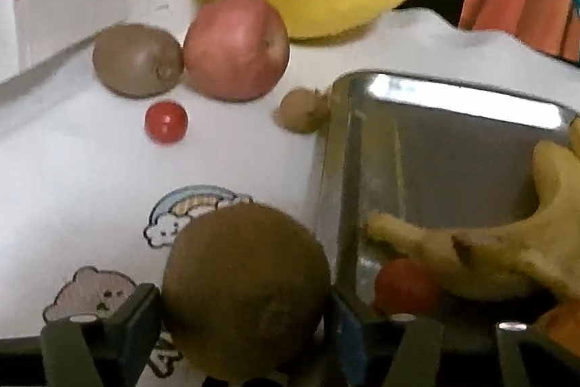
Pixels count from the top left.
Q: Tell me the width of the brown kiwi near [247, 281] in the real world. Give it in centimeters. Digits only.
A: 4.7
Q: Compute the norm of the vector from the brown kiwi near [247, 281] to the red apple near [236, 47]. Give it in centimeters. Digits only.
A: 19.7
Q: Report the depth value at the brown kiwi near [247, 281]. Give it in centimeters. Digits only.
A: 13.3
